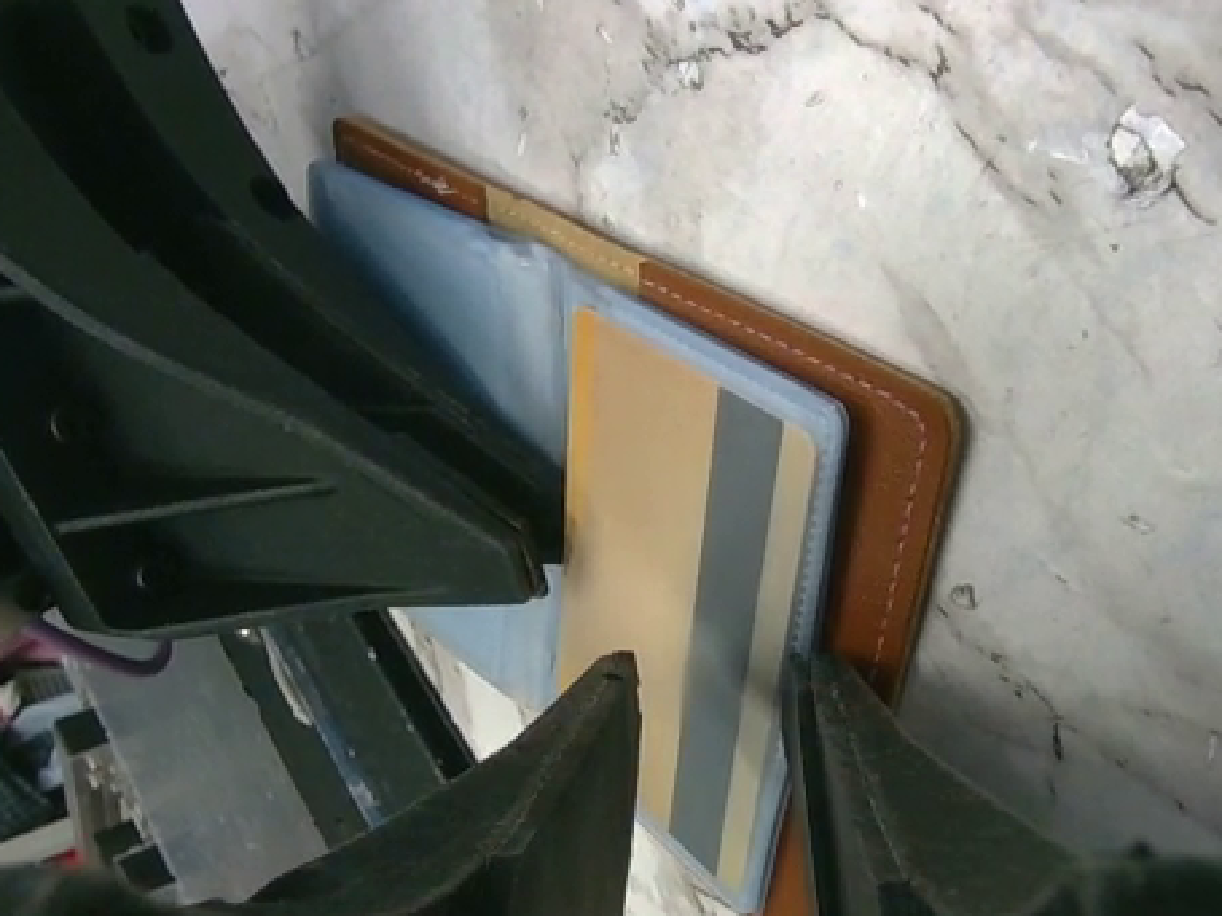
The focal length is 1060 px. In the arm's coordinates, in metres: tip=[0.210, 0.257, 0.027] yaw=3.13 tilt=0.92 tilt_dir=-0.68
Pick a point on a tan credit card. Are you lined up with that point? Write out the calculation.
Tan credit card: at (662, 560)
Going straight down, the gripper lands at: (765, 658)
Error right in the image ≈ -0.023 m
Error up in the image ≈ 0.009 m
Image right, in the arm's axes = (cos(yaw), sin(yaw)) = (cos(3.13), sin(3.13)) = (-1.000, 0.012)
Image up, in the arm's axes = (-sin(yaw), cos(yaw)) = (-0.012, -1.000)
Move = error right × image right + error up × image up = -0.023 × (-1.000, 0.012) + 0.009 × (-0.012, -1.000) = (0.023, -0.009) m
Target = tip + move = (0.210, 0.257) + (0.023, -0.009) = (0.233, 0.248) m
Distance to move = √(0.023² + (-0.009)²) = 0.025 m
Lined up (within 0.02 m)? 0.025 ≥ 0.02, so no
